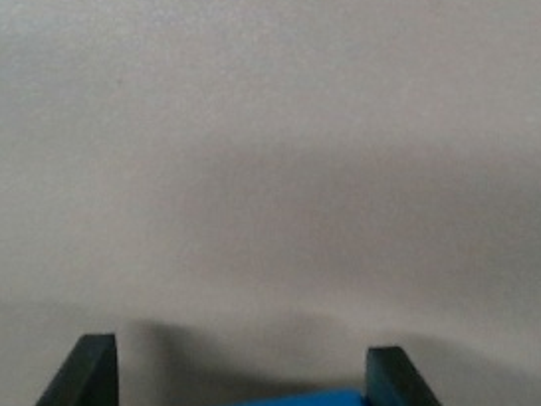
- I want to know how far point x=540, y=107 is from the camera. Use cm.
- 16 centimetres
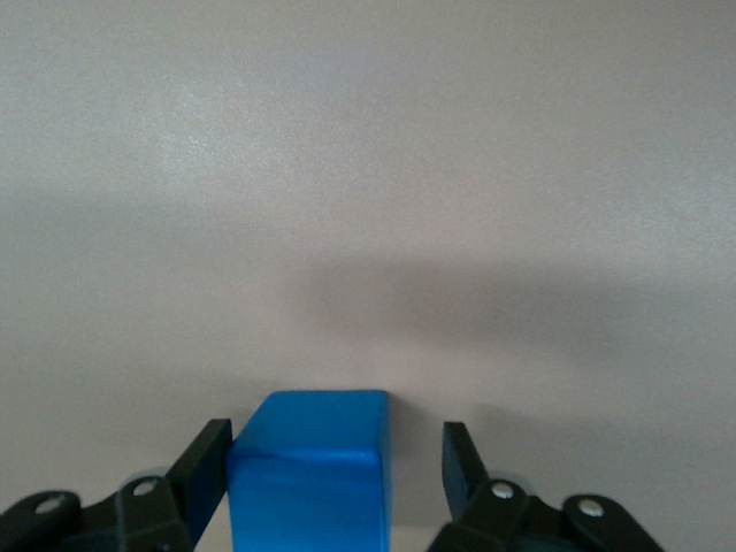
- I want to know how far the blue block @ x=311, y=467 is from the camera. Use cm.
- 14 centimetres
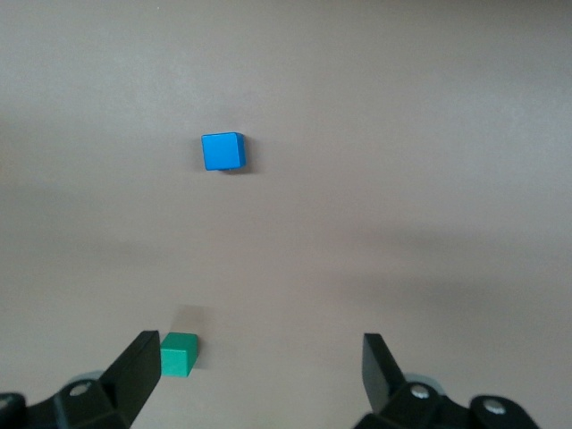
- I want to know how far the blue cube @ x=223, y=151 is from the camera. Use cm.
- 47 centimetres
